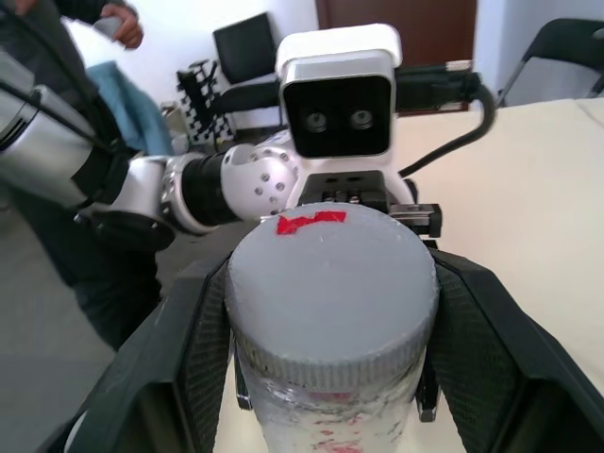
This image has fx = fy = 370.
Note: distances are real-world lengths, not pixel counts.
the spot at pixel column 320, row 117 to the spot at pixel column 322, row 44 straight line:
26 millimetres
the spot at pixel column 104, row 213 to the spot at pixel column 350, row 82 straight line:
223 millimetres
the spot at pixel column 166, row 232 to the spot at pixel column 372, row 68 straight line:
224 millimetres
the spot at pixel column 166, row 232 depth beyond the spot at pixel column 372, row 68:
171 millimetres
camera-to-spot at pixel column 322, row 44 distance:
138 millimetres
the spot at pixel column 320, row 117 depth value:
147 millimetres
